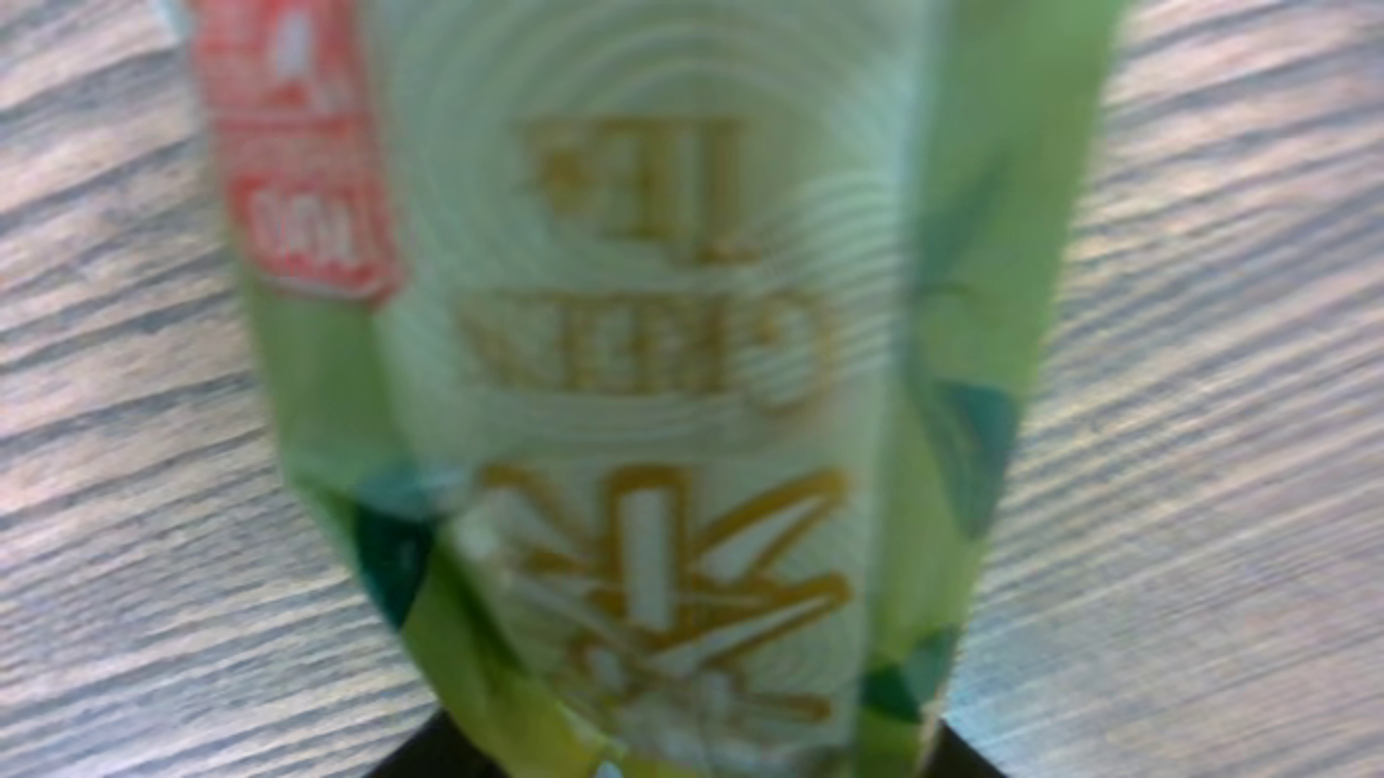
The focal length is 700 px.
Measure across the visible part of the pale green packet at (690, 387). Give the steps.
Real size ≈ 9.9 cm
Edges: (267, 387), (1026, 387)
Size in the image = 1026 − 267 = 759 px
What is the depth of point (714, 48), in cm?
7.3
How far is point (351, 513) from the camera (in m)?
0.095
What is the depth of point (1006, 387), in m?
0.093
